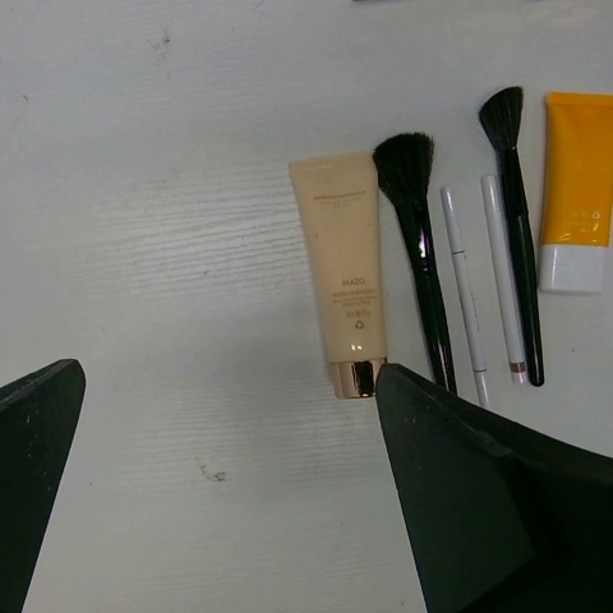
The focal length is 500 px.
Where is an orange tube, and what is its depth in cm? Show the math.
Pixel: (579, 192)
Edge pixels: (576, 292), (587, 94)
Size in pixels = √((587 - 576)² + (292 - 94)²) = 198 px
Physical size ≈ 11.5 cm
Depth = focal length × physical size / size in pixels = 500 × 11.5 / 198 = 29.0 cm
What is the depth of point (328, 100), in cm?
30.1
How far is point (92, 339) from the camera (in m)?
0.318
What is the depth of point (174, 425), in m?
0.318
